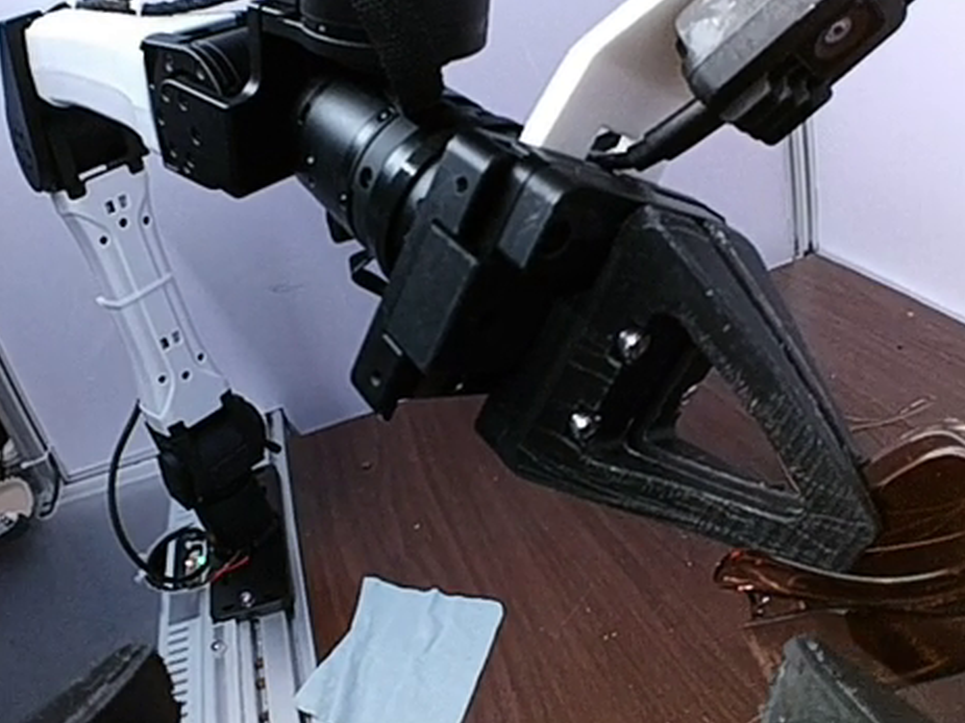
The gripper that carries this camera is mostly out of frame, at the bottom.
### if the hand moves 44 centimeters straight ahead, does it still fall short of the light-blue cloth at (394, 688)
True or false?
False

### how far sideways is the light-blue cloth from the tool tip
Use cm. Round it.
Left: 4 centimeters

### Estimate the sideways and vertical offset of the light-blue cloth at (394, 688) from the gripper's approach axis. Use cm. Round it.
Left: 4 centimeters, down: 31 centimeters

